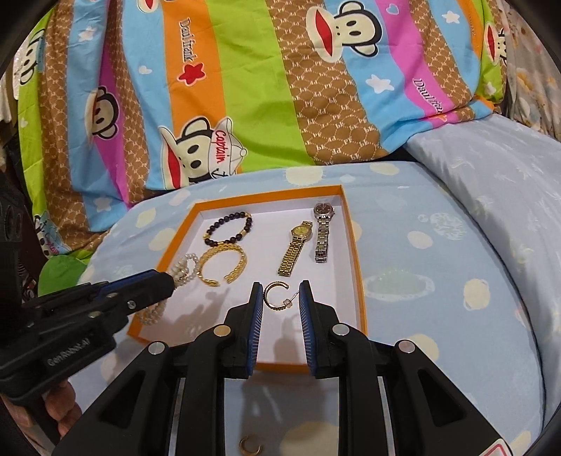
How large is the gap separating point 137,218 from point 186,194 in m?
0.119

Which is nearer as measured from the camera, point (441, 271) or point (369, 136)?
point (441, 271)

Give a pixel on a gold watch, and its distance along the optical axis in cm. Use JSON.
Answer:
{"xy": [296, 247], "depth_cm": 23.3}

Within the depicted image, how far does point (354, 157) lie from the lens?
14.14 inches

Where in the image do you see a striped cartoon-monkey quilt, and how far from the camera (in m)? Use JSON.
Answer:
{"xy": [245, 105], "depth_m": 0.398}

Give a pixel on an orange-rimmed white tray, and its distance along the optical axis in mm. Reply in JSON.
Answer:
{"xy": [343, 280], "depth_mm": 193}

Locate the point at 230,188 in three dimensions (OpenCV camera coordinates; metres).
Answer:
(-0.088, -0.081, 0.359)

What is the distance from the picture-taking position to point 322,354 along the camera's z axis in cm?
6.9

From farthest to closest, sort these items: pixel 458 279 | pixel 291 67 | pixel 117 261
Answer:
pixel 291 67 → pixel 117 261 → pixel 458 279

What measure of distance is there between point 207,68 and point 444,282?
0.594 meters

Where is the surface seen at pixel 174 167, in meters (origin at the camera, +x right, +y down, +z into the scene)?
(-0.254, -0.162, 0.453)

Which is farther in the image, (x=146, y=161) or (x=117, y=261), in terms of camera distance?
(x=146, y=161)

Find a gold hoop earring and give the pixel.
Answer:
(275, 296)

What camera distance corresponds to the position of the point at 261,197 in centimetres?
28.2

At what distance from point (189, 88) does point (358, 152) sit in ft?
1.326

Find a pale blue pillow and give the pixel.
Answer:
(498,168)

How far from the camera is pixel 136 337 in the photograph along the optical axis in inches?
5.92

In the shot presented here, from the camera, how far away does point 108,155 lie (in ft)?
1.557

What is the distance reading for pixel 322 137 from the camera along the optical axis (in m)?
0.393

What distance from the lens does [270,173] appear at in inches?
14.26

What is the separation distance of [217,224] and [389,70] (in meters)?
0.512

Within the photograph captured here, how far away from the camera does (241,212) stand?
0.296m

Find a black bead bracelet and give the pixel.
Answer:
(229, 228)
